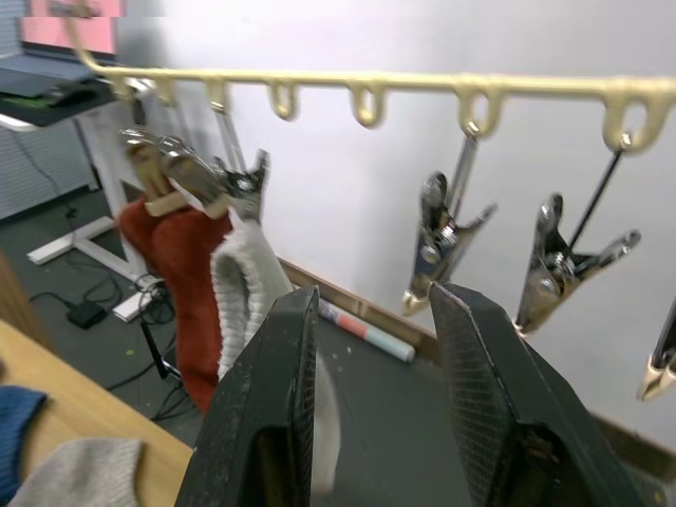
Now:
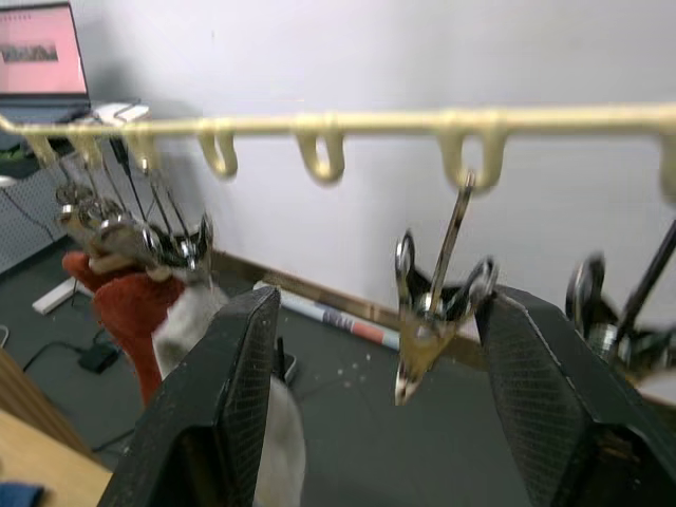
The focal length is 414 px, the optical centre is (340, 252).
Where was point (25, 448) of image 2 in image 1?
[31, 362]
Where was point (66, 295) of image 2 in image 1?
[62, 249]
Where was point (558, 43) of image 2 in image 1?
[570, 73]
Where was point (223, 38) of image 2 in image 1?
[255, 22]
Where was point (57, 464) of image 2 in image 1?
[59, 379]
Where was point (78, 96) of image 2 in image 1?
[105, 57]
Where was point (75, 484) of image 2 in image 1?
[74, 398]
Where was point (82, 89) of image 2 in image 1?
[110, 50]
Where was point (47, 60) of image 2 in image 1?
[80, 17]
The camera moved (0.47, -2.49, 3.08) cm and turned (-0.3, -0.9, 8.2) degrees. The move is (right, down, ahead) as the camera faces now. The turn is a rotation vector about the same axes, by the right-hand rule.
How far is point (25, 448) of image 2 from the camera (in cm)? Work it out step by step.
In image 1: (31, 362)
Lens distortion: small
Without the rotation = (31, 362) rotated by (0.3, 0.9, -8.2) degrees = (60, 400)
Parallax in y = 400 − 448 = -48 px
Pixels from centre = 400 − 252 = 148 px
Depth = (focal length × move down − pixels from centre × move ahead) / parallax = (414 × (-2.49) − 148 × 3.08) / (-48) = (-1030.86 − 455.84) / (-48) = -1486.7 / (-48) = 31.0 cm
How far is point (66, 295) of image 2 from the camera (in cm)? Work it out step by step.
In image 1: (62, 249)
Lens distortion: small
Without the rotation = (62, 249) rotated by (0.3, 0.9, -8.2) degrees = (74, 286)
Parallax in y = 286 − 295 = -9 px, too small to triangulate
Estimated depth ≈ 128.4 cm
